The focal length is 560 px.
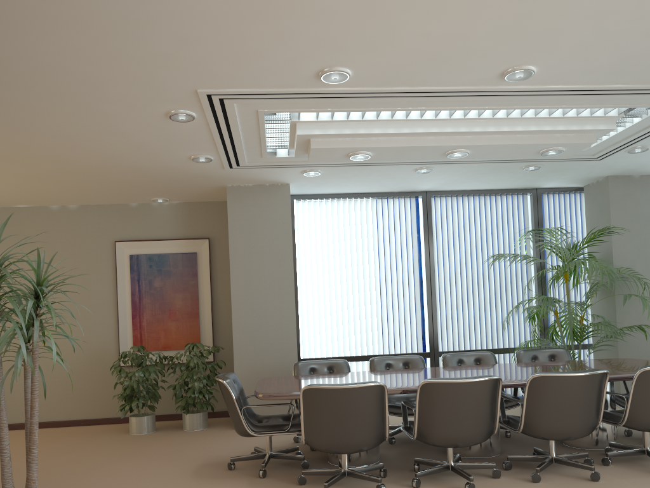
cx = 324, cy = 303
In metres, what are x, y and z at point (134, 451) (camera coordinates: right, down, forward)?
(-2.04, 1.58, 5.99)

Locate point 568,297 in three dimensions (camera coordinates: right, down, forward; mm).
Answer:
(3117, -76, 7167)

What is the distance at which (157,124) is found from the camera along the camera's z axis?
4745mm

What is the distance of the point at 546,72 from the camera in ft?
13.3

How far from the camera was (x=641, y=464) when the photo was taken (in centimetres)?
465

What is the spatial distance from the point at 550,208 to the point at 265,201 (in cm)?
419

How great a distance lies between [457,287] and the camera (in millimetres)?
7993

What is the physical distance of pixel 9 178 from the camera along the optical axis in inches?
245

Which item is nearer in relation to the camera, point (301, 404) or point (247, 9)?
point (247, 9)

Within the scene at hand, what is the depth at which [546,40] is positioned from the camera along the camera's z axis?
3562mm

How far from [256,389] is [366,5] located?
3103 mm

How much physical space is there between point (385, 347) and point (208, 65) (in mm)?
4994

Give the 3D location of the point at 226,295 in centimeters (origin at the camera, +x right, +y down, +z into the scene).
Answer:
(-139, -11, 789)

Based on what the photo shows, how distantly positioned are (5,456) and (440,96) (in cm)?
387

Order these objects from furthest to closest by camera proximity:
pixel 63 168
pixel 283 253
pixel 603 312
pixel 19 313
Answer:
pixel 603 312, pixel 283 253, pixel 63 168, pixel 19 313

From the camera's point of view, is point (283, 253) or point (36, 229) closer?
point (283, 253)

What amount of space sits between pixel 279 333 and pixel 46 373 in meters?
3.36

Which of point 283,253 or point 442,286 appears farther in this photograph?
point 442,286

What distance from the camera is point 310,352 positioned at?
779cm

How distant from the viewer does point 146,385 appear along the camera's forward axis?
6990 mm

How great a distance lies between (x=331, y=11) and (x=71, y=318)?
607 cm

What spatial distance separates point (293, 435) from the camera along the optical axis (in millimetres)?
6427

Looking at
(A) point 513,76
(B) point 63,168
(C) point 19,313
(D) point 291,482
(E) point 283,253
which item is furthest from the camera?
(E) point 283,253
